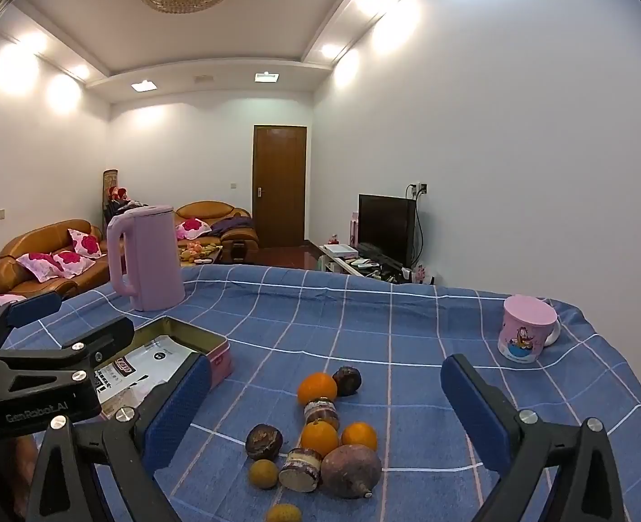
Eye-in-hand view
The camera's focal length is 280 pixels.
Of pixel (214,76) and pixel (176,287), the more remote from the camera is pixel (214,76).
In camera coordinates, pixel (425,114) has a depth of one thousand five hundred eighty millimetres.
Between pixel (425,114) and pixel (176,287), the distance is one thousand seven hundred seventy-six millimetres.
Pixel (351,403) appears at a camera distance of two hundred ninety-eight millimetres.
The actual distance between pixel (214,76) and pixel (216,141) is close to one thousand ninety-four millimetres.
